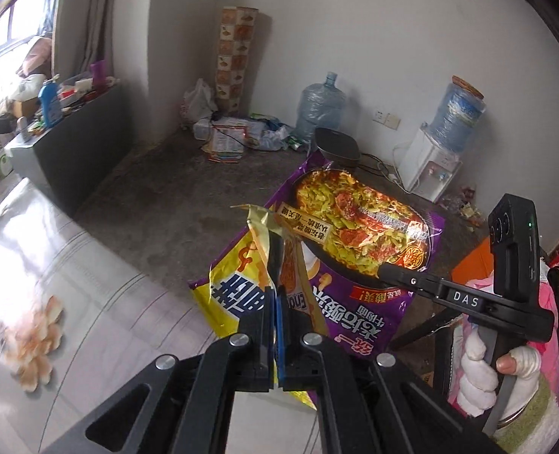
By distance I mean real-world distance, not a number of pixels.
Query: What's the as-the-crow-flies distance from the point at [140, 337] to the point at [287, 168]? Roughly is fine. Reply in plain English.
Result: The point at [140, 337] and the point at [287, 168] are 107 cm apart.
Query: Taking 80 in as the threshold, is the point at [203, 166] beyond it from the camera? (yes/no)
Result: No.
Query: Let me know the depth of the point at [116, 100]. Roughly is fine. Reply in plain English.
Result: The range from the camera to the point at [116, 100] is 78 cm.
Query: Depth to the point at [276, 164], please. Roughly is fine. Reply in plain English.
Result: From the viewpoint of this photo, the point at [276, 164] is 114 cm away.
